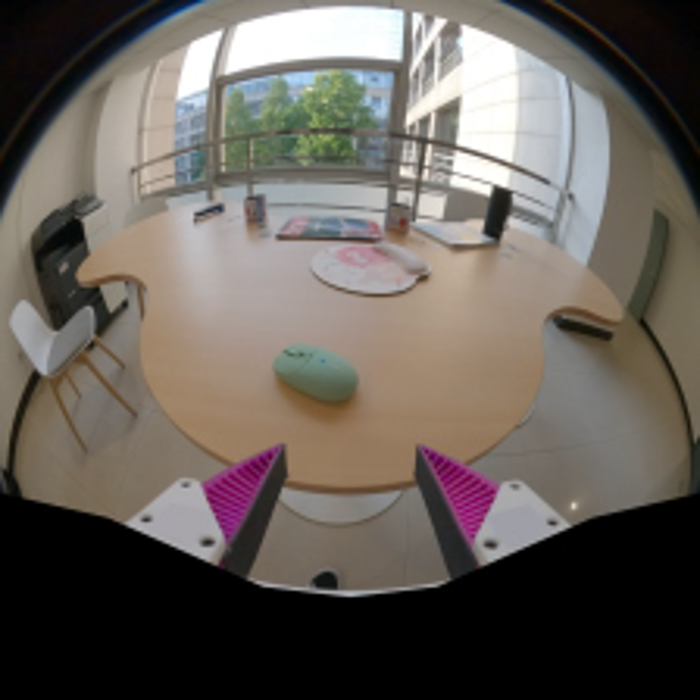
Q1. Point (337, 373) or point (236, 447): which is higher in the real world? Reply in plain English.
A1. It's point (337, 373).

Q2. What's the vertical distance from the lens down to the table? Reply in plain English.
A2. It's 24.6 cm up.

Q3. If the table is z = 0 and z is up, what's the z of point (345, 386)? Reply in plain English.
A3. Its height is 1.9 cm.

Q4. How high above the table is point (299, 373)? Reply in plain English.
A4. Its height is 2.3 cm.

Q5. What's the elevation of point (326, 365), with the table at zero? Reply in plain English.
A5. Its height is 3.0 cm.

